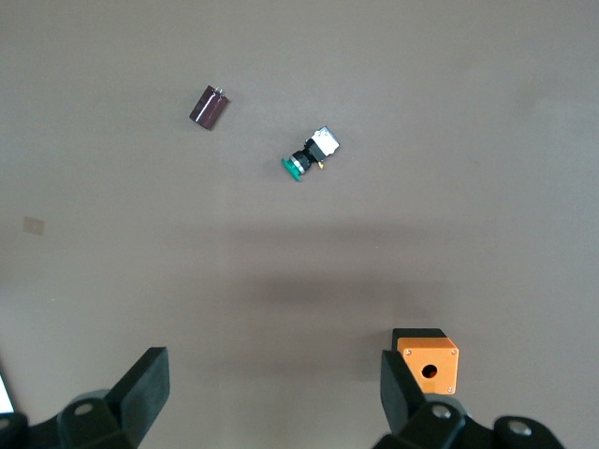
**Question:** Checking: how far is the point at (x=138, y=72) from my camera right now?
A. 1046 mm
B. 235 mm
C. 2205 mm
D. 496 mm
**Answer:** D.

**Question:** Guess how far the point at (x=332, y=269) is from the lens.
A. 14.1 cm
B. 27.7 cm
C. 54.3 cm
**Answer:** C.

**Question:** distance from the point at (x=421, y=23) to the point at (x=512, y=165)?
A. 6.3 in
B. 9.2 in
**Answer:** B.

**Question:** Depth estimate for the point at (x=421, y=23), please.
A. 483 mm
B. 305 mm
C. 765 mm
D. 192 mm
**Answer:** A.

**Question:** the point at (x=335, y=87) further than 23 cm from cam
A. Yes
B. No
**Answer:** A.

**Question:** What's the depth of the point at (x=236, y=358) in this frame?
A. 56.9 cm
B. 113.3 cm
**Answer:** A.

